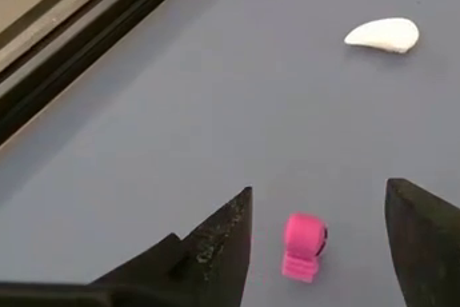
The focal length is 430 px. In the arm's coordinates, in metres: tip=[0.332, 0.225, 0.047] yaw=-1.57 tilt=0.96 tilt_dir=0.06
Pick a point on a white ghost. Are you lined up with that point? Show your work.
White ghost: pixel (384, 35)
Spot straight below the gripper: (309, 227)
Gap right in the picture ~ 0.038 m
Gap up in the picture ~ 0.093 m
Picture right, in the arm's axes = (cos(yaw), sin(yaw)) = (cos(-1.57), sin(-1.57)) = (0.001, -1.000)
Picture up, in the arm's axes = (-sin(yaw), cos(yaw)) = (1.000, 0.001)
Move = gap right * picture right + gap up * picture up = 0.038 * (0.001, -1.000) + 0.093 * (1.000, 0.001) = (0.093, -0.038) m
New position = tip + move = (0.332, 0.225) + (0.093, -0.038) = (0.425, 0.187) m
Length of the move = sqrt(0.093**2 + (-0.038)**2) = 0.100 m
Lined up (within 0.02 m)? 0.100 >= 0.02, so no
